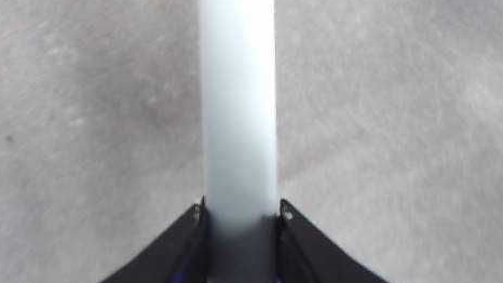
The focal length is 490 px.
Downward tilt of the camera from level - 72°
